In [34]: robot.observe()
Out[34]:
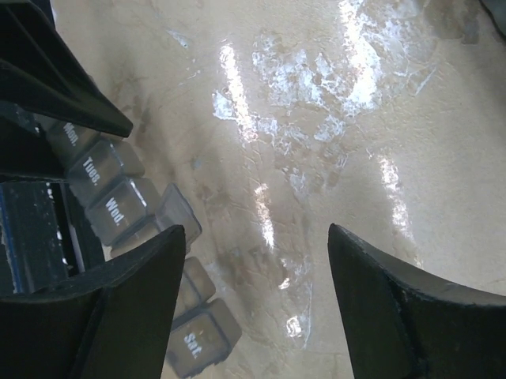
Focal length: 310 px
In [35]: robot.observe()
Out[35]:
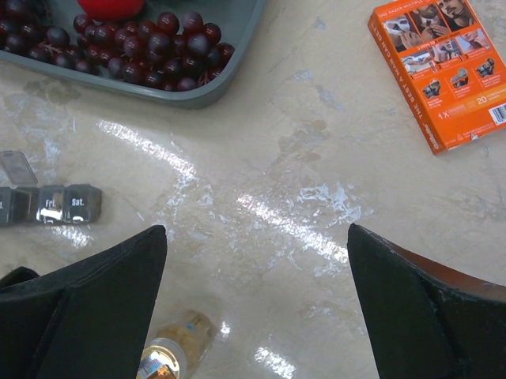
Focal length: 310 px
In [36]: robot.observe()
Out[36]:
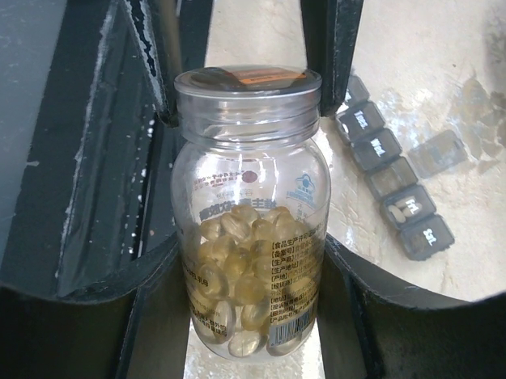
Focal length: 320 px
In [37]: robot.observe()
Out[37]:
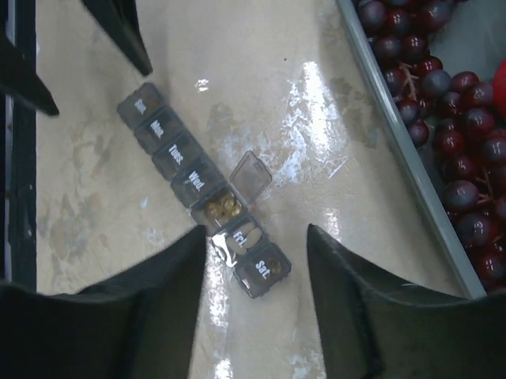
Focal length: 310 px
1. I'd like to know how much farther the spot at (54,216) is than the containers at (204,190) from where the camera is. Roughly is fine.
~4 centimeters
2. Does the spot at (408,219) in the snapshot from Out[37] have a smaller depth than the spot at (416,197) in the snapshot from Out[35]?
yes
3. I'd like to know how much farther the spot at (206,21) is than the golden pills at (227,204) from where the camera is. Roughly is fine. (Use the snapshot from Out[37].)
~4 centimeters
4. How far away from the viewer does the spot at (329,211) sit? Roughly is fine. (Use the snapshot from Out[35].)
~33 centimeters
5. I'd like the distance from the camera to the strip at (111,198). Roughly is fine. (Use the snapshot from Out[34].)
~18 centimeters
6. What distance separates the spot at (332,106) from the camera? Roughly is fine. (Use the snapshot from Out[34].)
~21 centimeters
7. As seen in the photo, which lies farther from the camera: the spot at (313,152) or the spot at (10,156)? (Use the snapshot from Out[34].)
the spot at (313,152)
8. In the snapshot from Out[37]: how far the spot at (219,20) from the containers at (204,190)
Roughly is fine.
~17 centimeters
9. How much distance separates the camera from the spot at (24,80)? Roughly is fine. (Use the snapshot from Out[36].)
~31 centimeters
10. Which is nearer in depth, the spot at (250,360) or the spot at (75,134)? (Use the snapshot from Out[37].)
the spot at (250,360)
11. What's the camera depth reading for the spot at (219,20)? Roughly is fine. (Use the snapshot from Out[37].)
~29 centimeters
